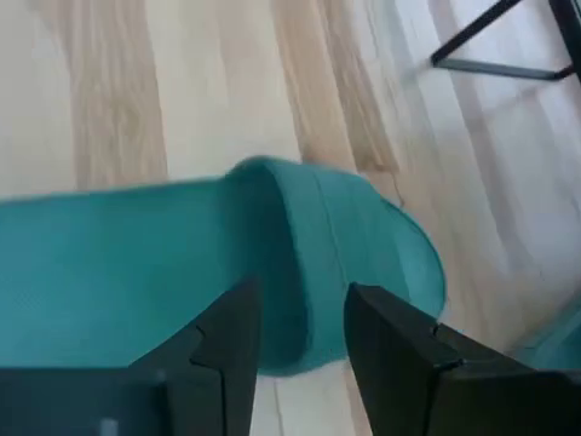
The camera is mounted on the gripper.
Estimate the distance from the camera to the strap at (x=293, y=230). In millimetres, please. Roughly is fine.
162 mm
